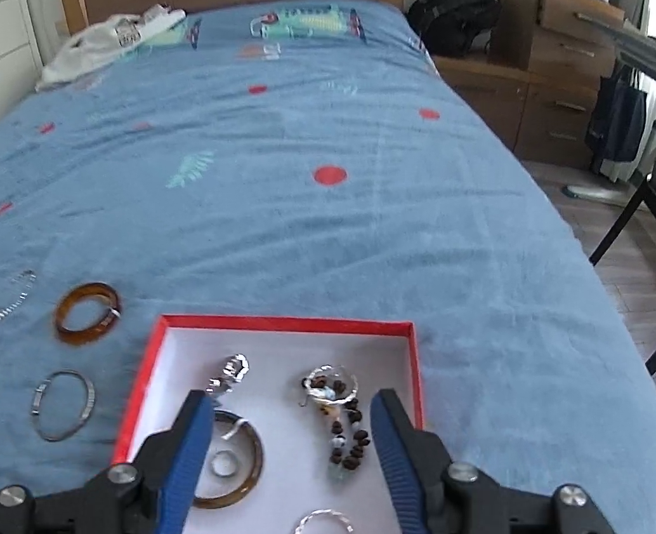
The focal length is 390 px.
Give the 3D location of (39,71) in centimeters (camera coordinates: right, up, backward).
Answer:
(-148.5, 109.0, -145.0)

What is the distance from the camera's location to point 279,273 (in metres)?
0.377

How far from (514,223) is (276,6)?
1250mm

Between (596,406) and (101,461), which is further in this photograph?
(596,406)

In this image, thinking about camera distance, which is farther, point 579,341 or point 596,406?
point 579,341

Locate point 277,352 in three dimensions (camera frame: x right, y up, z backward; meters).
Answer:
(-0.041, -0.070, -0.311)

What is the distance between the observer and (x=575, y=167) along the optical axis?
156.8 cm

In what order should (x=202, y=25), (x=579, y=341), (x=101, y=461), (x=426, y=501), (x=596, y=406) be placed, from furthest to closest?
(x=202, y=25) → (x=579, y=341) → (x=596, y=406) → (x=101, y=461) → (x=426, y=501)

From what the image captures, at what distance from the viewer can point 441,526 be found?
0.063m

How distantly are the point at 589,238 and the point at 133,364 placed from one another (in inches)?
58.49

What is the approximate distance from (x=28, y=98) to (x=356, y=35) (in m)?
1.204

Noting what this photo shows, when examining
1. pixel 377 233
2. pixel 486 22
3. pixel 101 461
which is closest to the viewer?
pixel 101 461

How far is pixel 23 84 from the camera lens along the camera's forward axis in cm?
134.2

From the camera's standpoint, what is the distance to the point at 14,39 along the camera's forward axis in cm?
118.3

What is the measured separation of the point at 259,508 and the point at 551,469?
0.712 feet

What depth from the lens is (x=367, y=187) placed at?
1.582 ft

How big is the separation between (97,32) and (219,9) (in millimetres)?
493

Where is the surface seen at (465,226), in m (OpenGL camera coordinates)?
(0.157, 0.048, -0.423)

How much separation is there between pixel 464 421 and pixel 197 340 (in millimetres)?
226

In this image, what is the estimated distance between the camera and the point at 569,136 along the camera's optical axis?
144.9 cm

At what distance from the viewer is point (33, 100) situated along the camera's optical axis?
991 millimetres

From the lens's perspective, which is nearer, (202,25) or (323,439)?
(323,439)

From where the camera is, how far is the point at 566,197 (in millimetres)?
1396
